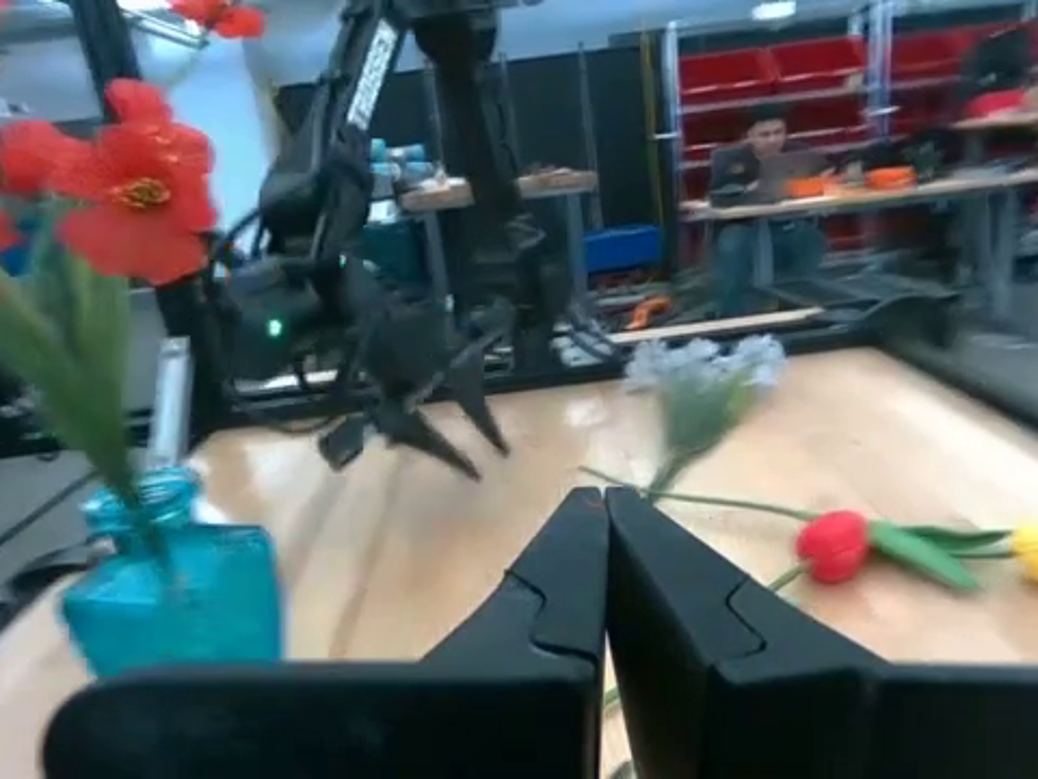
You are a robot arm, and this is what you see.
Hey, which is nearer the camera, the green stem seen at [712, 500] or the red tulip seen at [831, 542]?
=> The red tulip
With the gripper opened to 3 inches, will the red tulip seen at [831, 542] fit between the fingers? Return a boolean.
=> True
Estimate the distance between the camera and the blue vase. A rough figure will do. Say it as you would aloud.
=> Eleven inches
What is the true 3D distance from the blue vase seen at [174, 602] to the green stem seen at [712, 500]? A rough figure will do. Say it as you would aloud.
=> Thirteen inches
